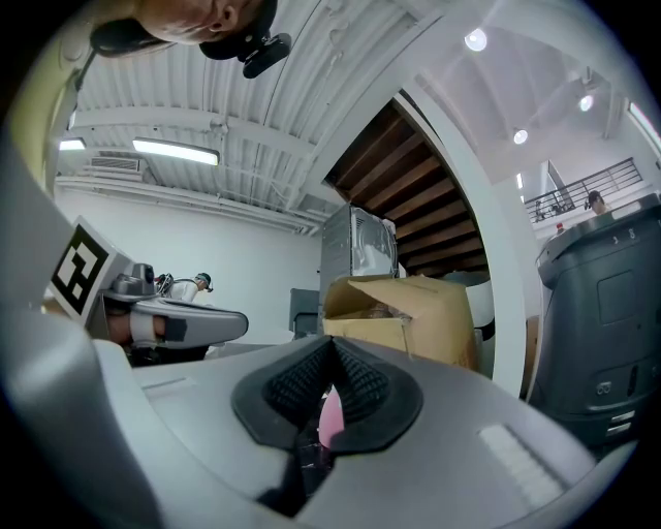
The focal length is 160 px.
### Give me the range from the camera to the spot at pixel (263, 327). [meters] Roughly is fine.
2.33 m.

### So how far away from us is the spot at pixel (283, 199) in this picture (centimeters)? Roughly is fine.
252 cm.

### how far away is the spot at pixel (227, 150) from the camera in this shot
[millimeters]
1506 mm.

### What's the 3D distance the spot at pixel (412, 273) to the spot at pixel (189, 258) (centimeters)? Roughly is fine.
368 cm.

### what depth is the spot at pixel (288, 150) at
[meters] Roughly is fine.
1.46 m.

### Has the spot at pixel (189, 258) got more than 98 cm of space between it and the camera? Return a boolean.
True

